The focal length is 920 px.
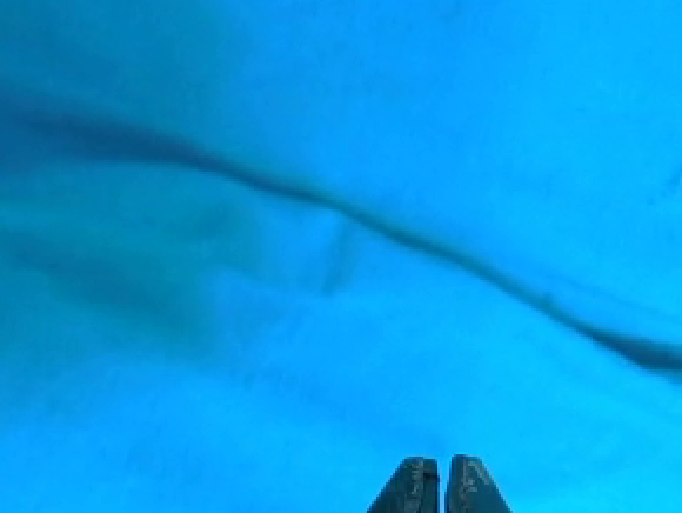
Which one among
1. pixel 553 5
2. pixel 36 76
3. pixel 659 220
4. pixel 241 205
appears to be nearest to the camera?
pixel 36 76

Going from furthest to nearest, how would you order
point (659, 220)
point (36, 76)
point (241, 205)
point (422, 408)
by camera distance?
point (659, 220)
point (422, 408)
point (241, 205)
point (36, 76)

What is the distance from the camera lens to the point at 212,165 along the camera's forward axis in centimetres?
15.6

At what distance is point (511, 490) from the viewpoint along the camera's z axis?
9.67 inches

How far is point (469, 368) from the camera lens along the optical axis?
21.3 cm

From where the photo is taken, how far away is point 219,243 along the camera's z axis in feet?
0.53

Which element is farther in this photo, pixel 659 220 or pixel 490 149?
pixel 659 220

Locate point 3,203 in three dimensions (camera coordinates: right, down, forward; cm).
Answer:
(-4.8, -0.7, 13.8)

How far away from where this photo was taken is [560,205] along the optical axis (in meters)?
0.21

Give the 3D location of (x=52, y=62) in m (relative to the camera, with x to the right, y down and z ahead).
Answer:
(-0.039, -0.026, 0.135)

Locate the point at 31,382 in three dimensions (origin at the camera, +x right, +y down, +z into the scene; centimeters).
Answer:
(-5.0, 2.1, 15.2)

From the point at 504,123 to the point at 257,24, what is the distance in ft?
0.20

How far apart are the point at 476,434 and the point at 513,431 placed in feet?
0.05

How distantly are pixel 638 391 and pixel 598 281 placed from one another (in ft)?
0.16

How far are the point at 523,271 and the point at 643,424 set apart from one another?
91 mm

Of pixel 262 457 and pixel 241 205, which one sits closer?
pixel 241 205

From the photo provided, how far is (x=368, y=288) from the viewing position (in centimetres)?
18.4

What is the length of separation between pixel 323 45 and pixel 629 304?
0.412ft

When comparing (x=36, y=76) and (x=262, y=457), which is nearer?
(x=36, y=76)

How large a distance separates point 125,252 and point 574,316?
0.12m

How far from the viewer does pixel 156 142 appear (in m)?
0.15

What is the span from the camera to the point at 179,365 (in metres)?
0.17

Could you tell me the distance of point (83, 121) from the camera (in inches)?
5.52
